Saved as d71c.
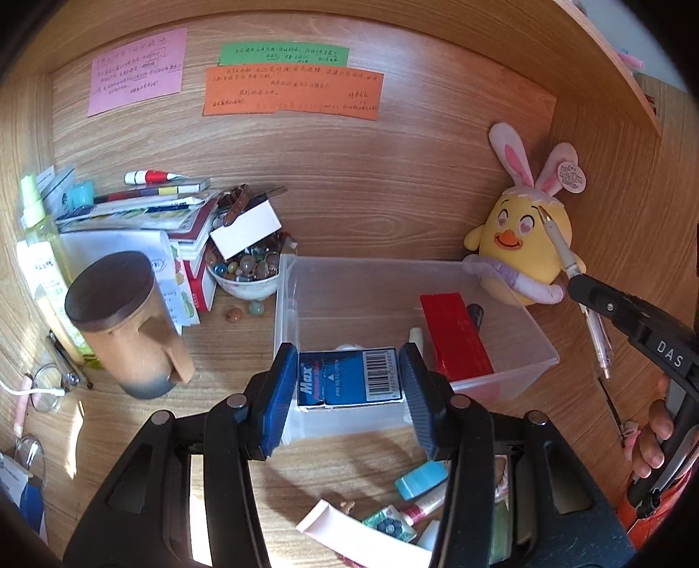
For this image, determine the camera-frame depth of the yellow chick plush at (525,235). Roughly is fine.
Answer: 30 centimeters
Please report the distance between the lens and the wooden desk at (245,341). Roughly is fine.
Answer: 27 centimeters
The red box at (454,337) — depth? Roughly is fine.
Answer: 26 centimeters
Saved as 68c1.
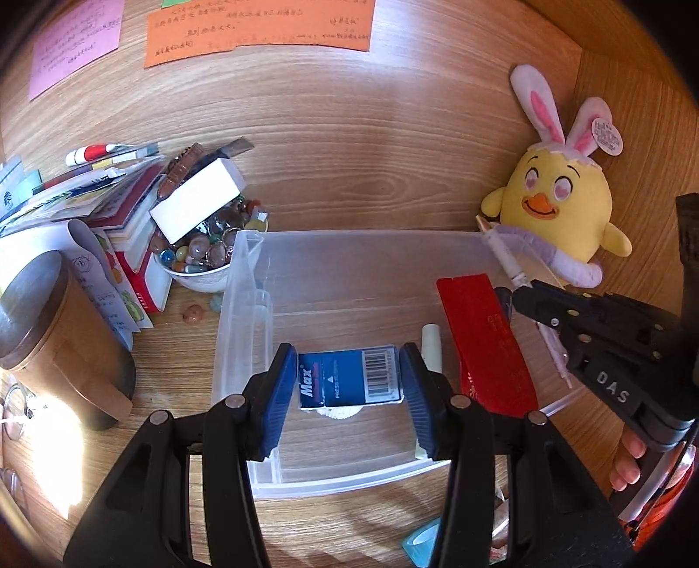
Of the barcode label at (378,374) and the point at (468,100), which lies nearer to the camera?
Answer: the barcode label at (378,374)
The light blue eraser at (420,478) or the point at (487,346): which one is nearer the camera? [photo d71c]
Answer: the light blue eraser at (420,478)
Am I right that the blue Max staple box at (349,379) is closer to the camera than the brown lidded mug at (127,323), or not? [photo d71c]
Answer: yes
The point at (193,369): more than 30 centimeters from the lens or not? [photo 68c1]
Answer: no
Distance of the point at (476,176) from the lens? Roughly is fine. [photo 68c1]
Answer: 31 centimeters
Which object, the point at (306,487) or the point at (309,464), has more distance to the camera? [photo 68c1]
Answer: the point at (309,464)
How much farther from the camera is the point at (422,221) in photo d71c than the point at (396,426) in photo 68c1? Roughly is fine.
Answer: 23 centimeters
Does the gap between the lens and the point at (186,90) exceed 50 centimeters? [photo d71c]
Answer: no
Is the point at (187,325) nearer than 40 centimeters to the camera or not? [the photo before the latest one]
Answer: yes
